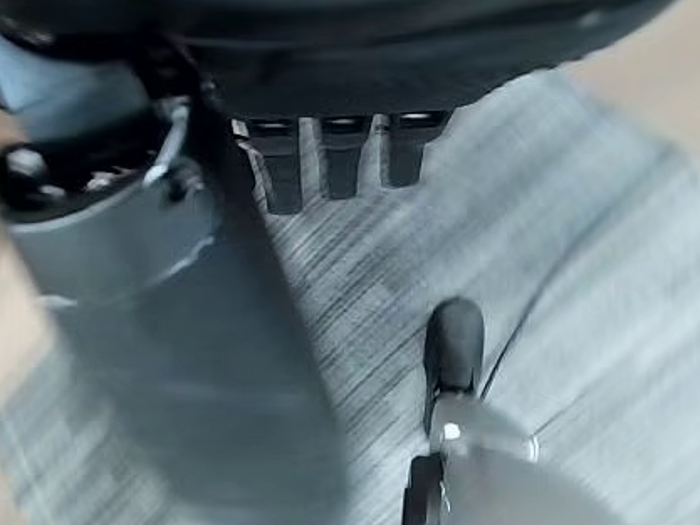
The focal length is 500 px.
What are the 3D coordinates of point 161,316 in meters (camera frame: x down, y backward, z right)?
(0.007, -0.062, -0.024)

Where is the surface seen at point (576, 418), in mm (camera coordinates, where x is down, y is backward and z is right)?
(175, -610, 253)

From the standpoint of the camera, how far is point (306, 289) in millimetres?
622

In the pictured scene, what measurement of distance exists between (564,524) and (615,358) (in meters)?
0.407

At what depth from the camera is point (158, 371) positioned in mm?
65

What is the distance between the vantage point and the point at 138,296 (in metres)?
0.060

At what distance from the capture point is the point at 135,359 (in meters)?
0.064

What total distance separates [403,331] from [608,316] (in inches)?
8.85

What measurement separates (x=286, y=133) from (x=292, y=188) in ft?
0.116

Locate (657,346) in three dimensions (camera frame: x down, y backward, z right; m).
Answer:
(0.091, -0.604, 0.336)

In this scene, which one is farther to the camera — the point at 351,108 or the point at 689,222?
the point at 689,222

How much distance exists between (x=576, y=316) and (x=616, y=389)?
9.2 cm

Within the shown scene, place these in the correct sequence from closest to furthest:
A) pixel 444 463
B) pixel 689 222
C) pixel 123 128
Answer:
pixel 123 128 → pixel 444 463 → pixel 689 222

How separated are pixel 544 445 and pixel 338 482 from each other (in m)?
0.585

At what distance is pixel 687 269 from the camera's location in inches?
23.65

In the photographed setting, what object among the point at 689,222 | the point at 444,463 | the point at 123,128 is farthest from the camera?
the point at 689,222

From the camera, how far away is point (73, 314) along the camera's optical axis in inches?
2.33

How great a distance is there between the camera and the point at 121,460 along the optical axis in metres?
0.644

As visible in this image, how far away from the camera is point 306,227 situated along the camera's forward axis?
619 mm

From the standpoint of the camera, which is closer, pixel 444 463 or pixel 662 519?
pixel 444 463

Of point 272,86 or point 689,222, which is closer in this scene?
point 272,86

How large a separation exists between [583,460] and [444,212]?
321mm

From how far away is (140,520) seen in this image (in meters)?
0.648
